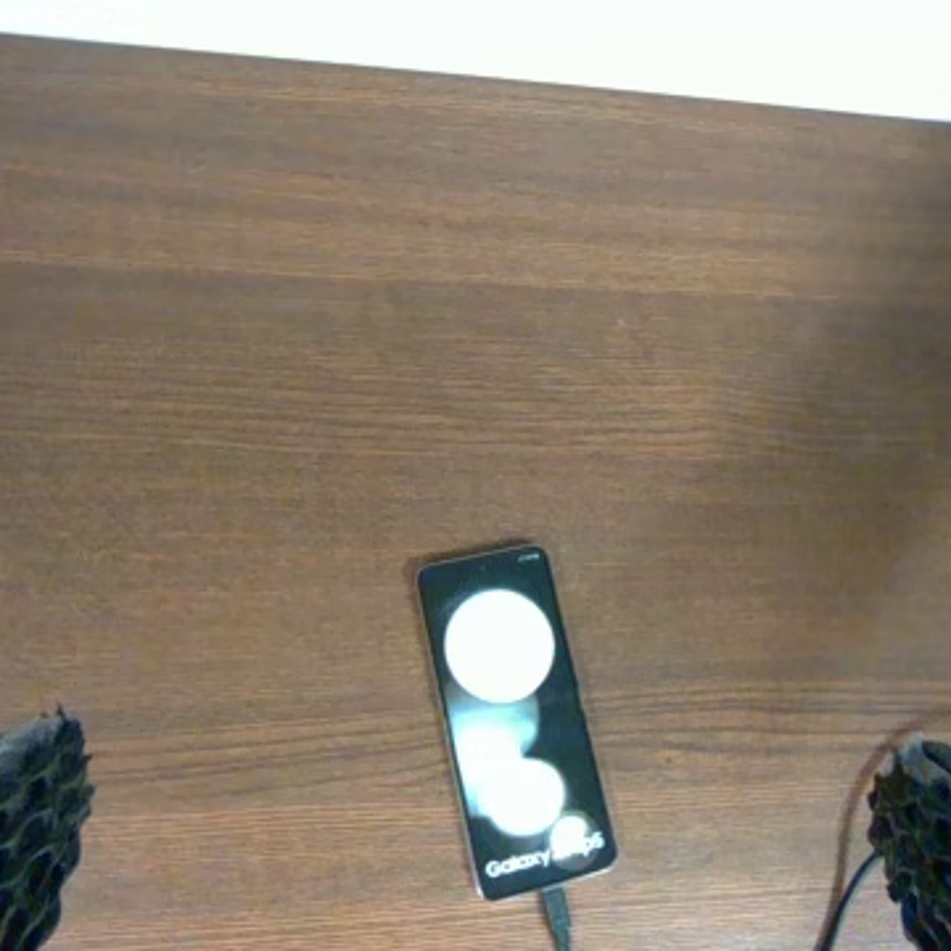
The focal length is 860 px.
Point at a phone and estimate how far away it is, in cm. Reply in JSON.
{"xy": [532, 793], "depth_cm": 42.5}
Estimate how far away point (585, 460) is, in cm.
48.7
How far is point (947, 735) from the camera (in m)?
0.480
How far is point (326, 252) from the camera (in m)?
0.493
